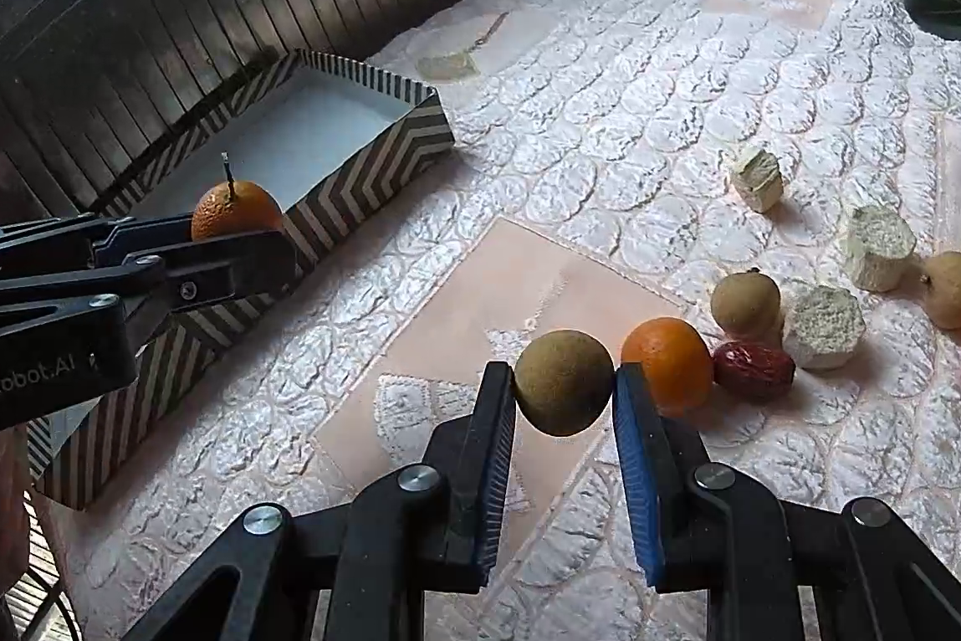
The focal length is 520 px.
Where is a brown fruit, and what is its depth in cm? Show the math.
Pixel: (563, 381)
Opposite edges: (526, 418), (600, 343)
Span in pixels = √((600 - 526)² + (418 - 343)²) = 105 px
Physical span ≈ 2.5 cm
Depth = focal length · physical span / span in pixels = 520 · 2.5 / 105 = 12.4 cm
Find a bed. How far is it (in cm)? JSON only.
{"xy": [633, 90], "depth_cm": 29.1}
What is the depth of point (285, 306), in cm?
23.4
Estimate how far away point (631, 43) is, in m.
0.34
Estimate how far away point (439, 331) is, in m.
0.20
